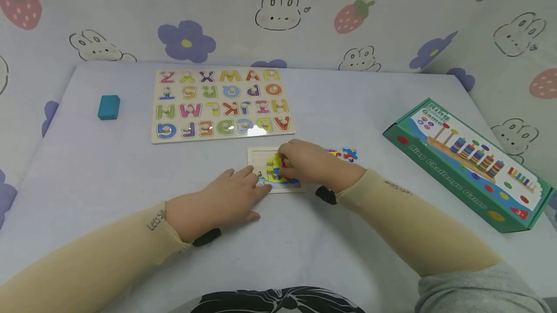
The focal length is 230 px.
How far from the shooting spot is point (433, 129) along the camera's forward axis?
0.49 meters

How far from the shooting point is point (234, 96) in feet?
1.74

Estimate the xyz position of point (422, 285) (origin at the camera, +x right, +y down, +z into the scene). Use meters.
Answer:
(0.186, 0.182, 0.285)

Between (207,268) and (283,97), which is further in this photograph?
(283,97)

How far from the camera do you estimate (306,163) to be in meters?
0.35

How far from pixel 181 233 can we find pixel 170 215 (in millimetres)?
27

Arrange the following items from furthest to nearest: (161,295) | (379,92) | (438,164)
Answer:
(379,92)
(438,164)
(161,295)

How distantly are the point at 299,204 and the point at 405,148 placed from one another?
0.28 meters

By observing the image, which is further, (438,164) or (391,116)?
(391,116)

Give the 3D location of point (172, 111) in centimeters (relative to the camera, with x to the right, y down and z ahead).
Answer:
(-21.9, -10.6, 48.8)

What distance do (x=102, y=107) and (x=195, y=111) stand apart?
18.3 centimetres

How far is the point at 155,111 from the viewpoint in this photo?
48.4 cm

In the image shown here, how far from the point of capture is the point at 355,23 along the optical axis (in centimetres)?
50.2

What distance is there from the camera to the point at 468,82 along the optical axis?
0.65m

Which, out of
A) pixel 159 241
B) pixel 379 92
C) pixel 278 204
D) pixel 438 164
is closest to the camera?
pixel 159 241

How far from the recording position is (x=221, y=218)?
297 millimetres

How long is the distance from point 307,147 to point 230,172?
0.463 feet

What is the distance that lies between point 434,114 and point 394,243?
1.221 ft

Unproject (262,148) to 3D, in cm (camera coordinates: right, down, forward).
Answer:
(-2.4, -1.6, 47.5)

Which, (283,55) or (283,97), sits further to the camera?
(283,55)

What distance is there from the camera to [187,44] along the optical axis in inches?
20.20

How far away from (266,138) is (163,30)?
336 millimetres

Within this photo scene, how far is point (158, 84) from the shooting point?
0.52m
